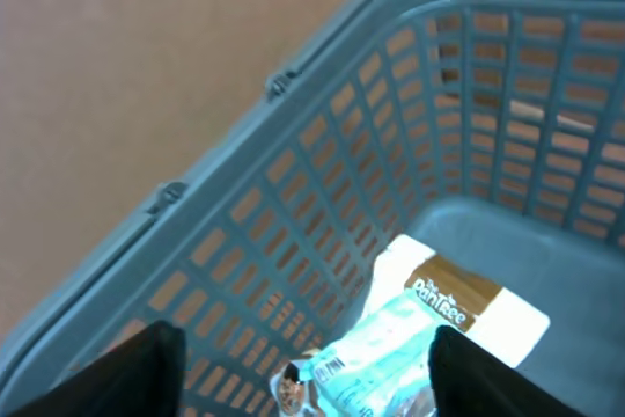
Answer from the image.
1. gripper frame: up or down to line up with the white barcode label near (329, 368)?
down
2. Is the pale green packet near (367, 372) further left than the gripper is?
no
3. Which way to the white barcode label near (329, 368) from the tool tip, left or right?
right
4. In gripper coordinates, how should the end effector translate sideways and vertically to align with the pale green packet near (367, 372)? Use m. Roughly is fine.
0.05 meters to the right, 0.17 meters down
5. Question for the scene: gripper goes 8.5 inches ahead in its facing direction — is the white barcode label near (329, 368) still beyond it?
no
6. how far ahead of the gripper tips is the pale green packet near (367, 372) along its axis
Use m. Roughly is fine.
roughly 0.14 meters
